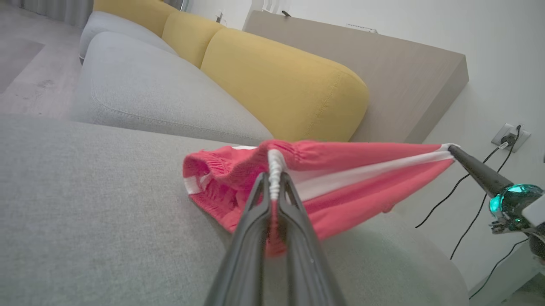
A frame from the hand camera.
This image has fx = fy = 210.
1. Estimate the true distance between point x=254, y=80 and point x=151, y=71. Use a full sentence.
The direct distance between point x=254, y=80 and point x=151, y=71 works out to 45.6 cm.
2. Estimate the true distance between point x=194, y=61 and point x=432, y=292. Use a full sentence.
The direct distance between point x=194, y=61 and point x=432, y=292 works out to 170.9 cm.
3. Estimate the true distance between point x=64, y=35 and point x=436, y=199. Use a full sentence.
The direct distance between point x=64, y=35 and point x=436, y=199 works out to 316.8 cm.
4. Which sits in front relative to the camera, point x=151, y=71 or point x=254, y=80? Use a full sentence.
Between point x=151, y=71 and point x=254, y=80, the one closer to the camera is point x=151, y=71.
